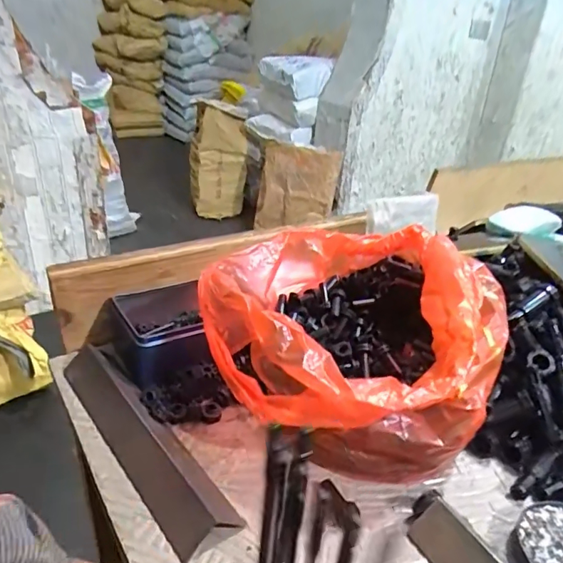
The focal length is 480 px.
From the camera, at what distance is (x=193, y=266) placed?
0.54 m

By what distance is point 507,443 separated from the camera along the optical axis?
1.388 ft

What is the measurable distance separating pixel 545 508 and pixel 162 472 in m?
0.30

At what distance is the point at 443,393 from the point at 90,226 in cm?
224.0

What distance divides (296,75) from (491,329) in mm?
2592

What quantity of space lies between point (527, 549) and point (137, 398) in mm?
333

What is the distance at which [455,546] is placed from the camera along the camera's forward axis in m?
0.33

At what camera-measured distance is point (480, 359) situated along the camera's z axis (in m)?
0.39

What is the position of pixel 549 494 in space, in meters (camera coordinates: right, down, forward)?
(0.218, 0.174, 0.388)

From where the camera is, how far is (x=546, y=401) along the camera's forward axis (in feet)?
1.40

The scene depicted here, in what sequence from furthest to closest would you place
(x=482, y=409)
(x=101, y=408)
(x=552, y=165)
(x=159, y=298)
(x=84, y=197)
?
(x=84, y=197) → (x=552, y=165) → (x=159, y=298) → (x=101, y=408) → (x=482, y=409)

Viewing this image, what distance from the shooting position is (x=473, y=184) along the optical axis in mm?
789

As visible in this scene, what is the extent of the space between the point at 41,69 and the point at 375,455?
204.2 centimetres

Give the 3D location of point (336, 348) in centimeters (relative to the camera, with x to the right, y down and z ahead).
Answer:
(5.7, 7.0, 49.9)

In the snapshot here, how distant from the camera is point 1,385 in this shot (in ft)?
4.91

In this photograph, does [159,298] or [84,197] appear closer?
[159,298]

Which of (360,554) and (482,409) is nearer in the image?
(360,554)

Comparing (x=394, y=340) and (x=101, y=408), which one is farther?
(x=394, y=340)

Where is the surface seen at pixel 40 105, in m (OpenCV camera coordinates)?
(-0.973, -0.712, 1.921)

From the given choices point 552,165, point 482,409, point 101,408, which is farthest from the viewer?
point 552,165

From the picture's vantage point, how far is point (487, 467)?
1.376 feet

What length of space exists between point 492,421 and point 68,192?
1.93 meters

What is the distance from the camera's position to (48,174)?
84.73 inches
